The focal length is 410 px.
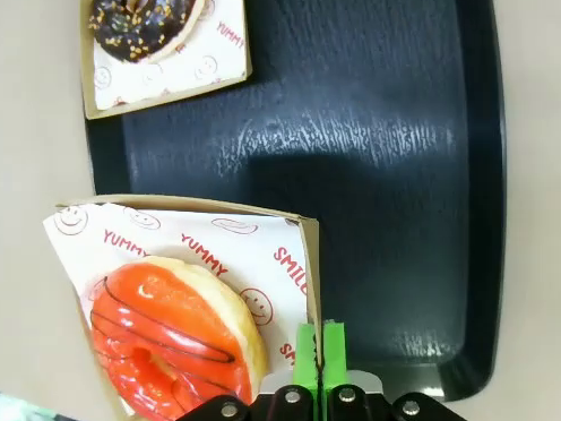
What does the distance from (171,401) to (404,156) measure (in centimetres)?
19.6

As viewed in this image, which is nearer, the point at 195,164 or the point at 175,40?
the point at 175,40

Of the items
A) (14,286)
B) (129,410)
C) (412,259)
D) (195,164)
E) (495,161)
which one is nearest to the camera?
(129,410)

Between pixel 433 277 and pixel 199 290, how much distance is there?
0.592 feet

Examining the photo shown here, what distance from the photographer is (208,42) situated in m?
0.265

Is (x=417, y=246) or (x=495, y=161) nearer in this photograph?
(x=495, y=161)

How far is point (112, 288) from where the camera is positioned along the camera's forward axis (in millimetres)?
156

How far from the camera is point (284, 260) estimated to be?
145mm

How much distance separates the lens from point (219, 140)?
28.4 cm

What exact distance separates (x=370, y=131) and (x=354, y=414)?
19.8 cm

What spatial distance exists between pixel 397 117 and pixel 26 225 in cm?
36.4

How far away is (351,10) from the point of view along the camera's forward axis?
0.795 ft

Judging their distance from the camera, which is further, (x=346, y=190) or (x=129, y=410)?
(x=346, y=190)

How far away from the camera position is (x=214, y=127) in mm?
283

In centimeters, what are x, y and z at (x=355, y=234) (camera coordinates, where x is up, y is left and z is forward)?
(-1.6, -5.1, 27.2)

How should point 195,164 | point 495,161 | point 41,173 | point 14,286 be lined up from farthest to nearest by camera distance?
point 14,286
point 41,173
point 195,164
point 495,161

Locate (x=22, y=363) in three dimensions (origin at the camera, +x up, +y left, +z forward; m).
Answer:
(-0.190, 0.339, 0.429)

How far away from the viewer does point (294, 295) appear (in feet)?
0.483

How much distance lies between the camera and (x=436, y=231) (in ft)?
0.844

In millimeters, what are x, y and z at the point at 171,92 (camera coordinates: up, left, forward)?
(83, 77, 274)

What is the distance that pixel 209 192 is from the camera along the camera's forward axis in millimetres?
294

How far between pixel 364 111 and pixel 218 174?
11.1cm
